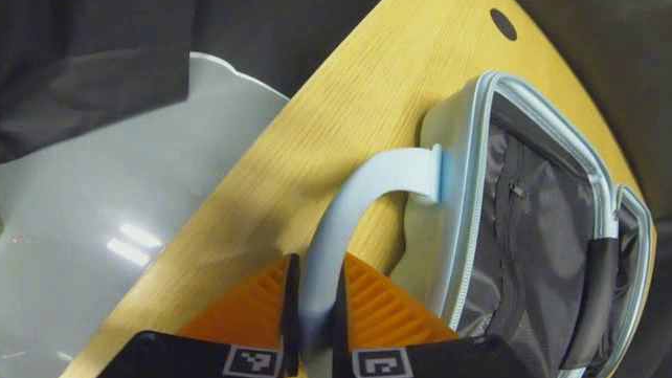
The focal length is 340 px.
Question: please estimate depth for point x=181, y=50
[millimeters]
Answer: Around 631 mm.

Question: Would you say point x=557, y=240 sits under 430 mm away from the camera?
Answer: yes

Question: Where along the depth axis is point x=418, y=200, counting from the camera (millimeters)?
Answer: 168 mm, roughly.

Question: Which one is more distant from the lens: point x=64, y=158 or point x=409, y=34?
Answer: It's point x=64, y=158.

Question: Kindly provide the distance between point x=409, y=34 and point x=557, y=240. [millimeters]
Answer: Just about 224 mm.

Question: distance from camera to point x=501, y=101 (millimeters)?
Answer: It's about 186 mm away.

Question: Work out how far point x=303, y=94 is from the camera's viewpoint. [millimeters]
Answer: Maybe 175 mm.

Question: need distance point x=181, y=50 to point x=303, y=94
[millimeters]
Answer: Estimated: 629 mm.

